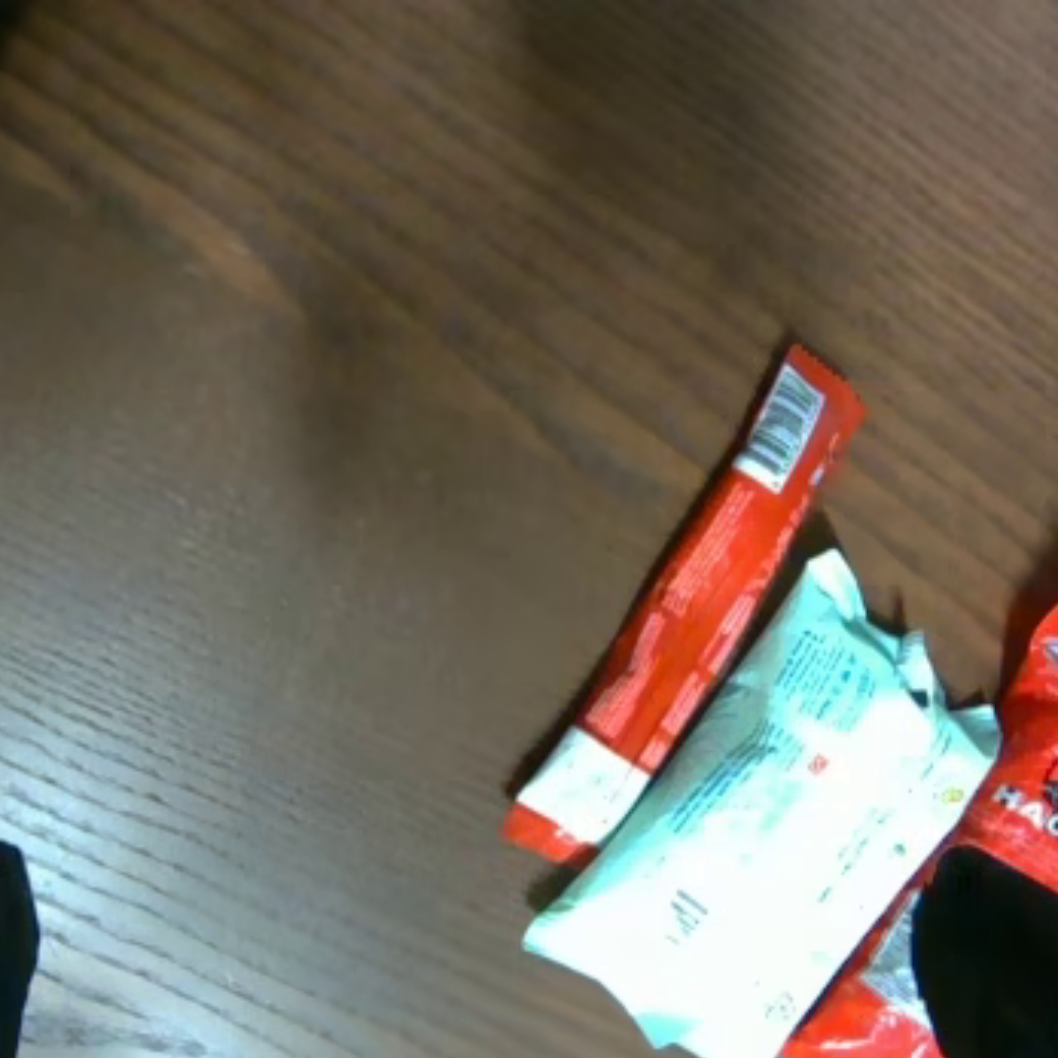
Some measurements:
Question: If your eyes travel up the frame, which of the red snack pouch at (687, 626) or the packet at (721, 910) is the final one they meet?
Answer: The red snack pouch

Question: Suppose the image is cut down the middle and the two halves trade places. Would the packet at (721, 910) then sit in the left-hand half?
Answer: Yes

